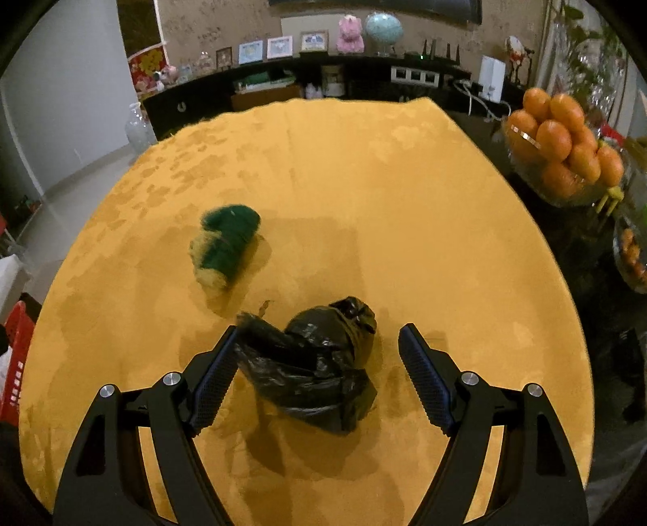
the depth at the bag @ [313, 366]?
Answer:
About 8.7cm.
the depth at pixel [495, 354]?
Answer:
About 11.6cm.
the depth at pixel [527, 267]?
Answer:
About 14.7cm.
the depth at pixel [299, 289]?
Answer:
About 15.6cm.
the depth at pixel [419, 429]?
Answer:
About 9.9cm.
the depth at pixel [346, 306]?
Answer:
About 12.4cm.
